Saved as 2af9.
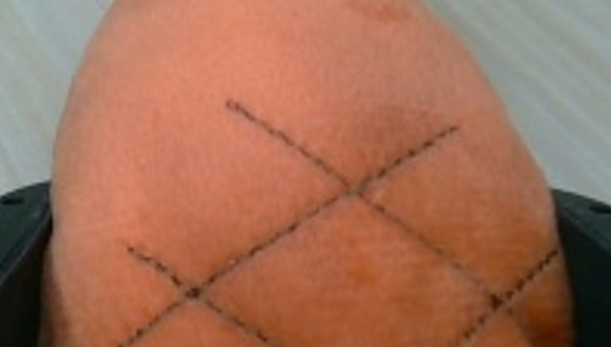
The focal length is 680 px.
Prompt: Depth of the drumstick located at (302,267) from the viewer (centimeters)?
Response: around 7.1 cm

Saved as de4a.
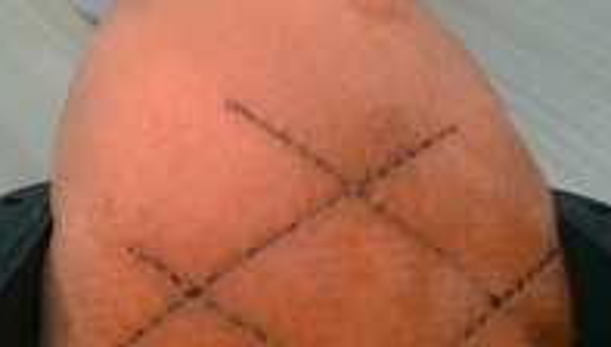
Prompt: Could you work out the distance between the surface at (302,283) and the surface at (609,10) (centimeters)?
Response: around 23.8 cm

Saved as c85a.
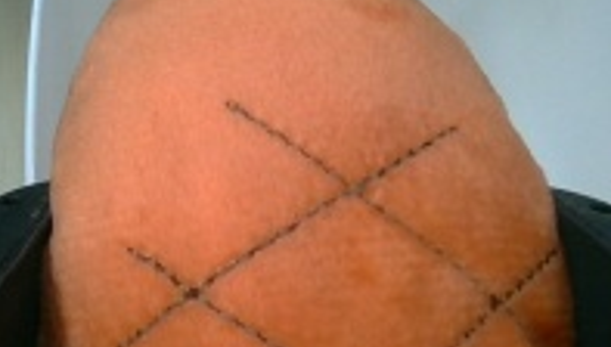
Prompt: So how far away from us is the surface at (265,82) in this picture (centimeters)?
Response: around 7.7 cm

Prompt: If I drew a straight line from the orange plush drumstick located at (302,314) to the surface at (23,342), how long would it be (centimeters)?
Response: around 3.1 cm

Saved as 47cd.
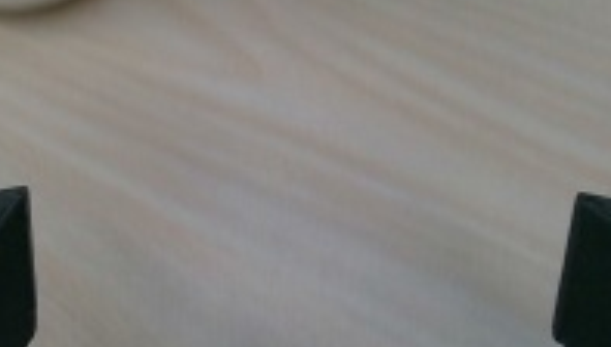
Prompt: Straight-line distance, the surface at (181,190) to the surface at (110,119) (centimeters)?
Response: around 3.1 cm

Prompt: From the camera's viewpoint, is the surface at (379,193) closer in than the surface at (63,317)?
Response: no

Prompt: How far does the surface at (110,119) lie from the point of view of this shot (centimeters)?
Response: around 17.9 cm

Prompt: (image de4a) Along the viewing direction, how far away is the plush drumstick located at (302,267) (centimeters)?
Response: around 7.0 cm

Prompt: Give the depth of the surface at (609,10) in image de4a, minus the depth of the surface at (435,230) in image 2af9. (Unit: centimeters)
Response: 19.1 cm

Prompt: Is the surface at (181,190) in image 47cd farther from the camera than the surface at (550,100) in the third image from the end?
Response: no

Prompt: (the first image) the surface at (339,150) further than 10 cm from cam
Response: no

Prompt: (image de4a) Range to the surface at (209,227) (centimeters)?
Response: around 7.1 cm

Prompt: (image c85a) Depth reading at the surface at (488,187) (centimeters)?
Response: around 8.1 cm

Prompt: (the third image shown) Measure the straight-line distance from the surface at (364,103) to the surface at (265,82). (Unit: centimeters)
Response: around 1.2 cm

